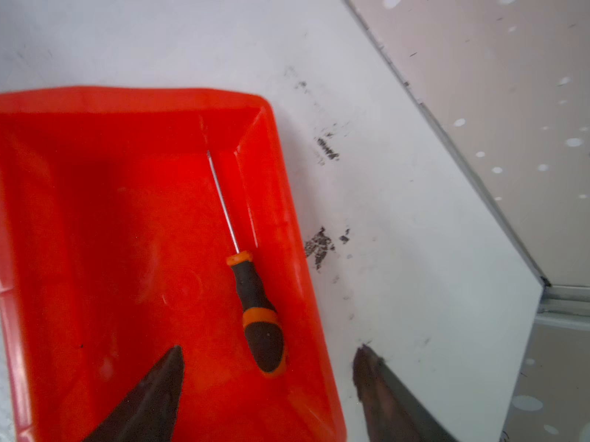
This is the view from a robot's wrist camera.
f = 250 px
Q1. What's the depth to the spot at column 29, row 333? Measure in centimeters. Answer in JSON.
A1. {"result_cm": 9}

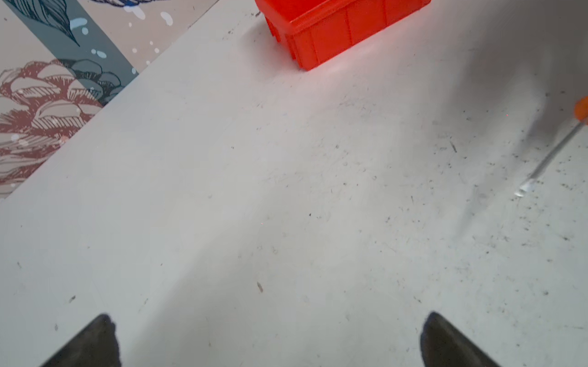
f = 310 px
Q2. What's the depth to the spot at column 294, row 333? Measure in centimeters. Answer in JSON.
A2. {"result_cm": 22}

